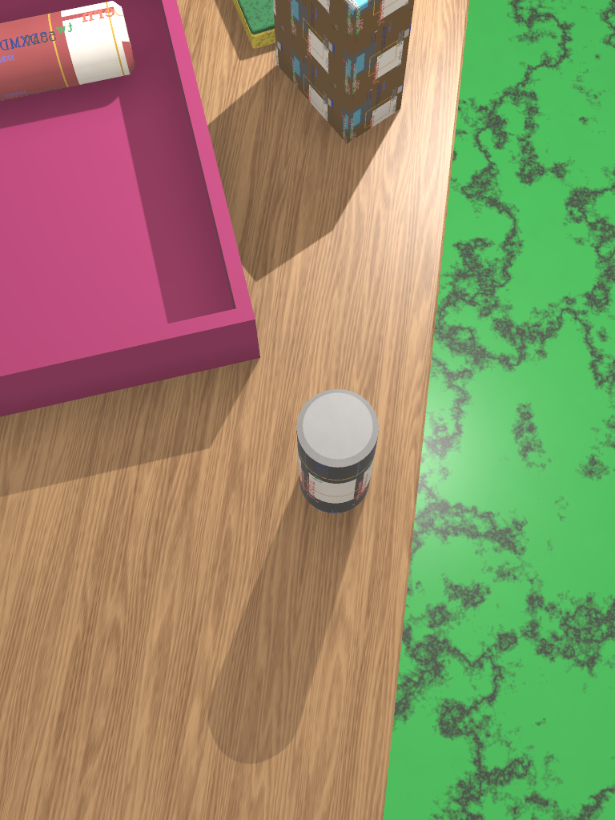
- Depth estimate for pixel 209,273, please. I need it in millimetres.
- 861 millimeters
- Which one's further back, pixel 24,387 or the can @ 336,449?
- pixel 24,387
- From where this photo was taken, how far away is pixel 70,69 (millimetres)?
- 879 millimeters
- Determine whether pixel 571,233 is positioned at a distance of less than 2400 millimeters from the camera. Write 1 for yes and 0 for no.
- 1
- What is the true 3D distance from pixel 209,273 to the can @ 336,449 (millimetres)?
- 251 millimeters
- is pixel 31,15 closer than 2000 millimeters to the camera
Write 1 for yes and 0 for no.
- 1
- distance from camera to pixel 81,161 (millimetres)?
- 896 millimeters
